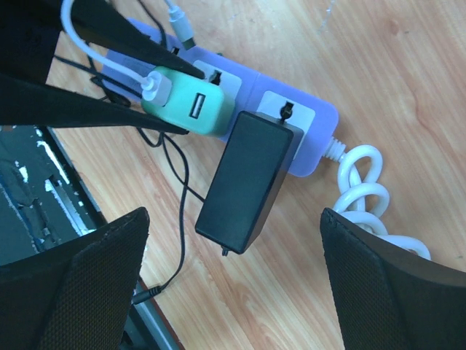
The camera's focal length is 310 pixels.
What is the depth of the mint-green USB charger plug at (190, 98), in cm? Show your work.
Physical size ≈ 2.5 cm
Edge pixels: (180, 126), (198, 79)
Size in the image = √((198 - 180)² + (126 - 79)²) = 50 px
Depth = focal length × physical size / size in the image = 310 × 2.5 / 50 = 15.5 cm
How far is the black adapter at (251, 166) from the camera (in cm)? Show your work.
Physical size ≈ 7.0 cm
Edge pixels: (219, 243), (273, 118)
Size in the image = √((273 - 219)² + (243 - 118)²) = 136 px
Depth = focal length × physical size / size in the image = 310 × 7.0 / 136 = 16.0 cm
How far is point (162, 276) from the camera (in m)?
0.264
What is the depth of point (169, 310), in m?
0.268
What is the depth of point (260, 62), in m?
0.219
